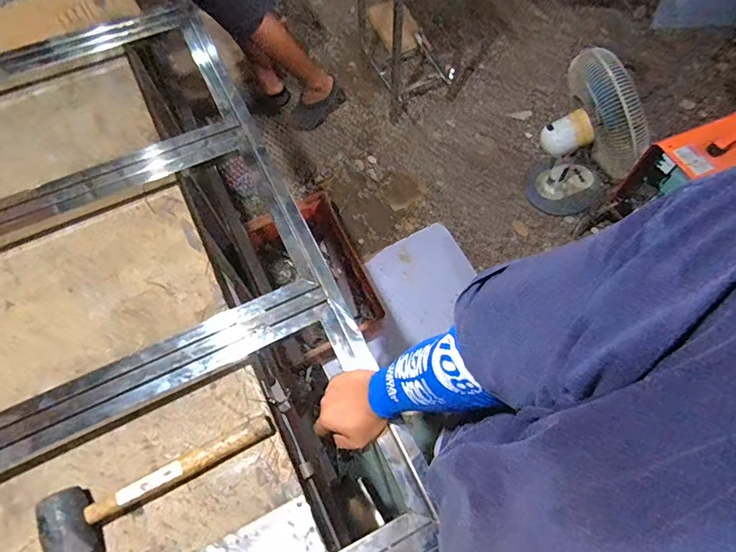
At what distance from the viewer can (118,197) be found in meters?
0.85

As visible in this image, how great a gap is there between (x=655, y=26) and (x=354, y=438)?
8.733ft

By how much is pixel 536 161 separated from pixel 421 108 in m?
0.55

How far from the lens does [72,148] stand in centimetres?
90.7

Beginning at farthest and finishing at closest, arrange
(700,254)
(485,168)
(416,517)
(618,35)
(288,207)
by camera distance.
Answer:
(618,35), (485,168), (288,207), (416,517), (700,254)

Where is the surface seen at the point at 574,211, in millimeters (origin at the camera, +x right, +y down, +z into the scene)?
(841, -263, 1782)

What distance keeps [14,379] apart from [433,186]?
147.5 centimetres

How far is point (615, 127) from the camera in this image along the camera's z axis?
4.307ft

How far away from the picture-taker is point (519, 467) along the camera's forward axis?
0.930ft

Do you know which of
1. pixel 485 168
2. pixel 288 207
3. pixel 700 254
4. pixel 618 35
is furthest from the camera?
pixel 618 35

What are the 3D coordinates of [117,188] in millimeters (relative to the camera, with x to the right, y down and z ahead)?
(-492, -172, 857)

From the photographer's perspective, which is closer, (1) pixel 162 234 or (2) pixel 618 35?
(1) pixel 162 234

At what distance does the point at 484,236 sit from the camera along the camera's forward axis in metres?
1.75

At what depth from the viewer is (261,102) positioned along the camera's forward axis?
74.63 inches

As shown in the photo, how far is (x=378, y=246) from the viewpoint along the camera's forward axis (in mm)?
1719

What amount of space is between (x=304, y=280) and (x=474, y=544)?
49.1 cm

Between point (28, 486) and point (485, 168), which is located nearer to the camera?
point (28, 486)

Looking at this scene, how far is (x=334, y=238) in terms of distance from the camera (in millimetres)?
1587

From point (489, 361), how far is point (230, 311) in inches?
19.91

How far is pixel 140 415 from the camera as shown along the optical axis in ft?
2.33

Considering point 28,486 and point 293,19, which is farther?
point 293,19

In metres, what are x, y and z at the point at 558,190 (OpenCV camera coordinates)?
(0.771, -0.347, 1.769)

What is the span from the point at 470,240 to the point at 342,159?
2.064ft
